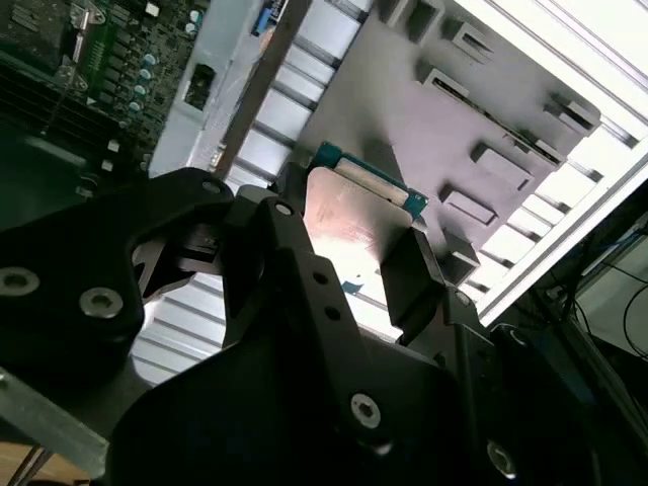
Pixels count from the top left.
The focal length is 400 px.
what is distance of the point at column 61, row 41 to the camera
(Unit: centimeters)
30.3
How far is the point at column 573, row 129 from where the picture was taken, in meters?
0.330
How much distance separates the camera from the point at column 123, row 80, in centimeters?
32.0
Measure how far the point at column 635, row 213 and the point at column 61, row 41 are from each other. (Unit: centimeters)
145.1
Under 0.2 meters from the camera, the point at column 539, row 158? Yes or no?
No.
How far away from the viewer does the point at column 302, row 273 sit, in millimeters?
87
